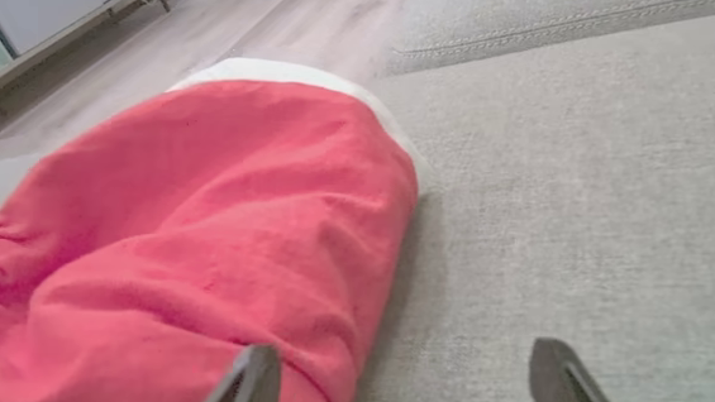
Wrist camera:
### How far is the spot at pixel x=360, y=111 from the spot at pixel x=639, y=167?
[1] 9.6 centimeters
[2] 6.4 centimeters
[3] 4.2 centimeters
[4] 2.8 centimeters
1

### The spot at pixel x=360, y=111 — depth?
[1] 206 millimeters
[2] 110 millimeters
1

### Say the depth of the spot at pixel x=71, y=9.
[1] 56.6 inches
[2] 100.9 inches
2

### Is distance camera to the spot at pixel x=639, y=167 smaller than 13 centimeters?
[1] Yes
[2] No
2

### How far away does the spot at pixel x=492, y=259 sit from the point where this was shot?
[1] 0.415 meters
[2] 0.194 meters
2

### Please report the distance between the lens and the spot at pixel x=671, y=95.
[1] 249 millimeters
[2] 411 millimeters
1

